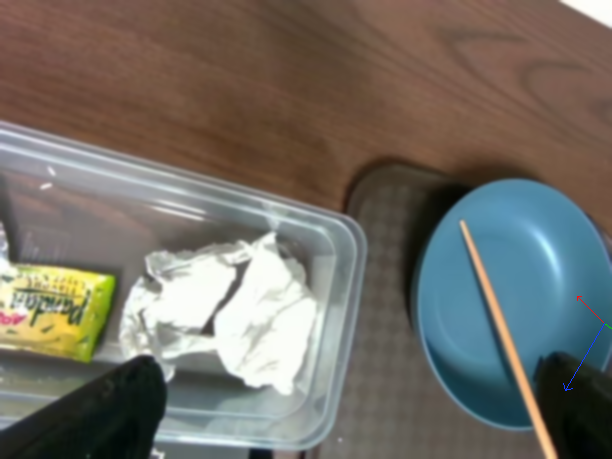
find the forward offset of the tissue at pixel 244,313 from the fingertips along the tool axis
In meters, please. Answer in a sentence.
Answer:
The axial distance from the jaws to the tissue at pixel 244,313 is 0.16 metres.
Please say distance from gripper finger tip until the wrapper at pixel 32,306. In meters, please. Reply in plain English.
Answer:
Distance from the fingertips to the wrapper at pixel 32,306: 0.26 metres.
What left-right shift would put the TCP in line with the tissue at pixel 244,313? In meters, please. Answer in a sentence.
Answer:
To line the gripper up with the tissue at pixel 244,313, it needs to move 0.07 metres left.
